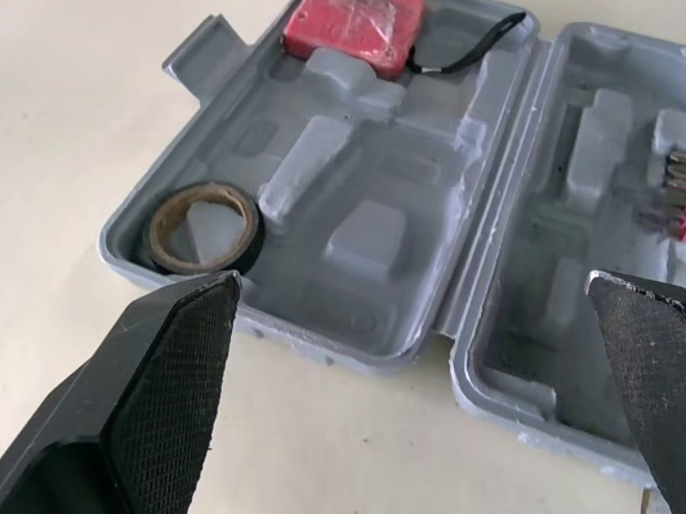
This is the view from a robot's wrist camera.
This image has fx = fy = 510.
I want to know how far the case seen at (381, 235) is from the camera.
19.1 centimetres from the camera.
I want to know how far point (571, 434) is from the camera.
13.6 centimetres from the camera.
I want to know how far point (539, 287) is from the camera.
17.7 centimetres from the camera.
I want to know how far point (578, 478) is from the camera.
14.9 centimetres from the camera.
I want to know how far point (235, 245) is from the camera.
18.4 centimetres from the camera.
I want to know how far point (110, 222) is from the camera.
18.2 centimetres from the camera.
